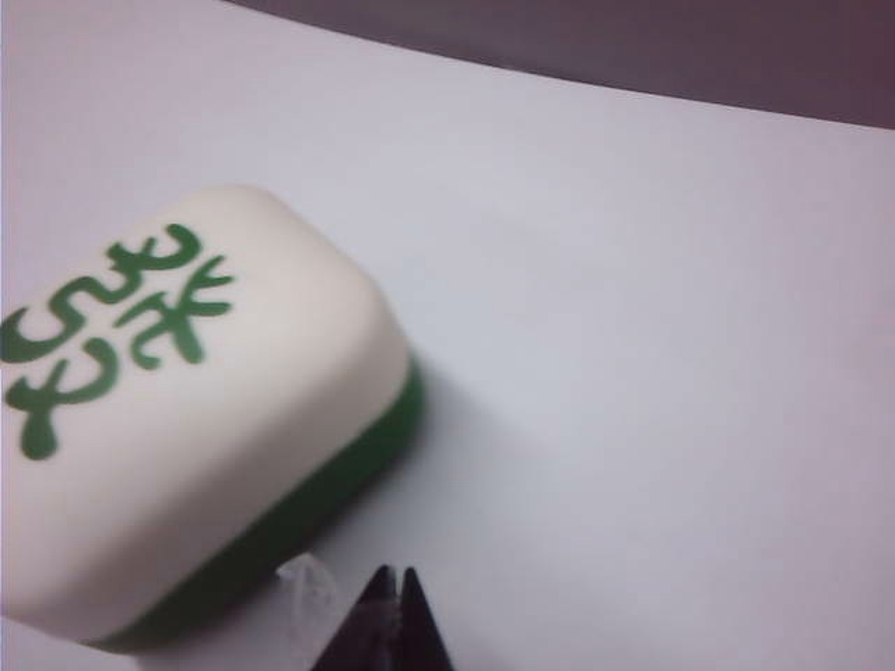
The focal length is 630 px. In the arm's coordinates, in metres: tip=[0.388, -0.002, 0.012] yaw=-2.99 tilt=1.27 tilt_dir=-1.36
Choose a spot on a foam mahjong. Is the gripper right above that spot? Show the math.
Foam mahjong: pixel (168, 420)
Where the gripper would land: below the picture
Error right in the picture ~ -0.051 m
Error up in the picture ~ 0.035 m
Picture right, in the arm's axes = (cos(yaw), sin(yaw)) = (cos(-2.99), sin(-2.99)) = (-0.989, -0.151)
Picture up, in the arm's axes = (-sin(yaw), cos(yaw)) = (0.151, -0.989)
Move = error right * picture right + error up * picture up = -0.051 * (-0.989, -0.151) + 0.035 * (0.151, -0.989) = (0.056, -0.027) m
Target = tip + move = (0.388, -0.002) + (0.056, -0.027) = (0.444, -0.029) m
Distance to move = sqrt(0.056**2 + (-0.027)**2) = 0.062 m
Lined up (within 0.02 m)? 0.062 >= 0.02, so no
